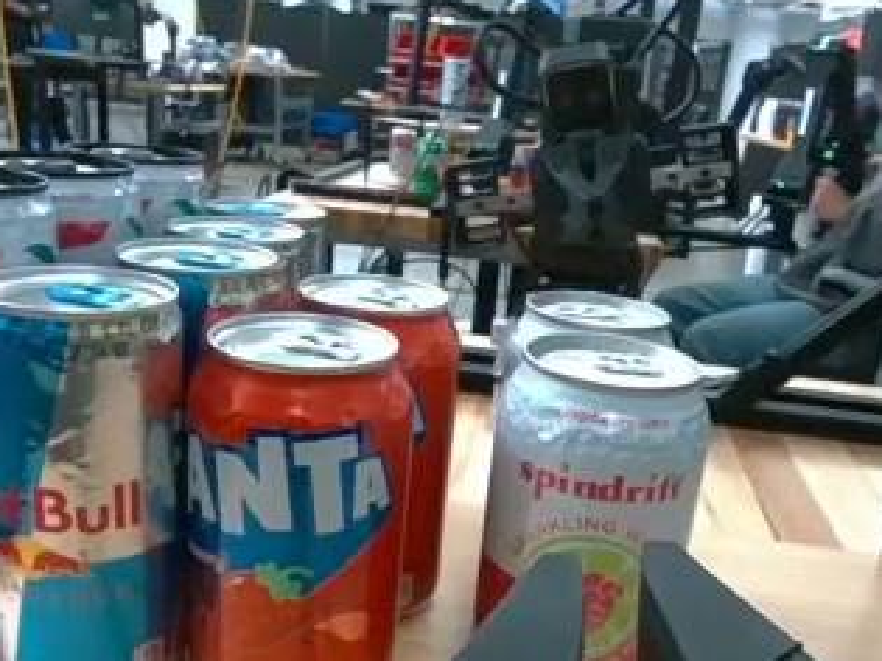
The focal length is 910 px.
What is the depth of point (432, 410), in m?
0.335
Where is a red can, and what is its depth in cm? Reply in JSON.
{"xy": [298, 387], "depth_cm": 24.7}
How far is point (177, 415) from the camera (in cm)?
26.1
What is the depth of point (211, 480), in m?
0.254
